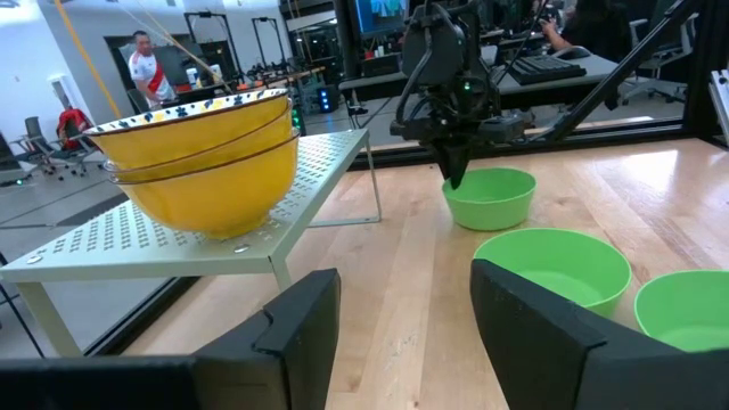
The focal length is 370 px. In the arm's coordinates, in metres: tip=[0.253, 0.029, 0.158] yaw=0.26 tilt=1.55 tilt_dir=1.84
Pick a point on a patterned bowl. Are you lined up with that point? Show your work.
Patterned bowl: at (145, 140)
Where the gripper would land, going straight down: below the picture
Offset right in the picture: about -0.117 m
Offset up in the picture: about 0.087 m
Picture right, in the arm's axes = (cos(yaw), sin(yaw)) = (cos(0.26), sin(0.26)) = (0.966, 0.257)
Picture up, in the arm's axes = (-sin(yaw), cos(yaw)) = (-0.257, 0.966)
Move = offset right * picture right + offset up * picture up = -0.117 * (0.966, 0.257) + 0.087 * (-0.257, 0.966) = (-0.135, 0.054) m
New position = tip + move = (0.253, 0.029) + (-0.135, 0.054) = (0.118, 0.083) m
Length of the move = sqrt((-0.135)^2 + 0.054^2) = 0.145 m
Lined up (within 0.02 m)? 0.145 >= 0.02, so no
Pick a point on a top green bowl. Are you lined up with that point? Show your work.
Top green bowl: at (681, 301)
Where the gripper would land, going straight down: below the picture
Offset right in the picture: about 0.198 m
Offset up in the picture: about 0.128 m
Picture right, in the arm's axes = (cos(yaw), sin(yaw)) = (cos(0.26), sin(0.26)) = (0.966, 0.257)
Picture up, in the arm's axes = (-sin(yaw), cos(yaw)) = (-0.257, 0.966)
Move = offset right * picture right + offset up * picture up = 0.198 * (0.966, 0.257) + 0.128 * (-0.257, 0.966) = (0.158, 0.175) m
New position = tip + move = (0.253, 0.029) + (0.158, 0.175) = (0.411, 0.204) m
Length of the move = sqrt(0.158^2 + 0.175^2) = 0.236 m
Lined up (within 0.02 m)? 0.236 >= 0.02, so no
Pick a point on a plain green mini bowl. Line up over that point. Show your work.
Plain green mini bowl: at (499, 211)
Where the gripper would land, going straight down: below the picture
Offset right in the picture: about 0.127 m
Offset up in the picture: about 0.319 m
Picture right, in the arm's axes = (cos(yaw), sin(yaw)) = (cos(0.26), sin(0.26)) = (0.966, 0.257)
Picture up, in the arm's axes = (-sin(yaw), cos(yaw)) = (-0.257, 0.966)
Move = offset right * picture right + offset up * picture up = 0.127 * (0.966, 0.257) + 0.319 * (-0.257, 0.966) = (0.041, 0.341) m
New position = tip + move = (0.253, 0.029) + (0.041, 0.341) = (0.294, 0.370) m
Length of the move = sqrt(0.041^2 + 0.341^2) = 0.343 m
Lined up to begin with (within 0.02 m)? 0.343 >= 0.02, so no
